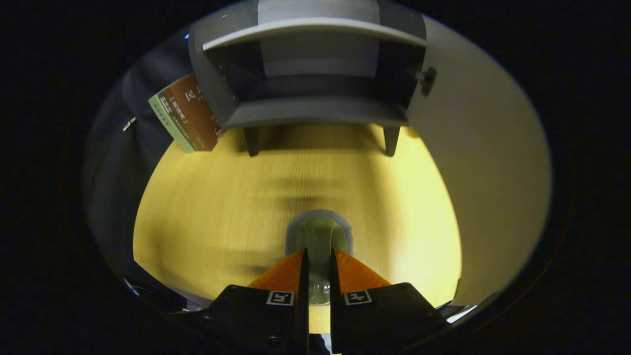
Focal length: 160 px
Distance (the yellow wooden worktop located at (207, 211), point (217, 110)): 220 millimeters
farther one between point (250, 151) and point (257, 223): Point (250, 151)
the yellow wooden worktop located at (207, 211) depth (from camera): 263 millimeters
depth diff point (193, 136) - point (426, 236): 78 millimeters
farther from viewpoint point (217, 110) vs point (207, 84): Point (217, 110)
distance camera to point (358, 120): 224 millimeters
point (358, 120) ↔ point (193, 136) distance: 397 millimeters
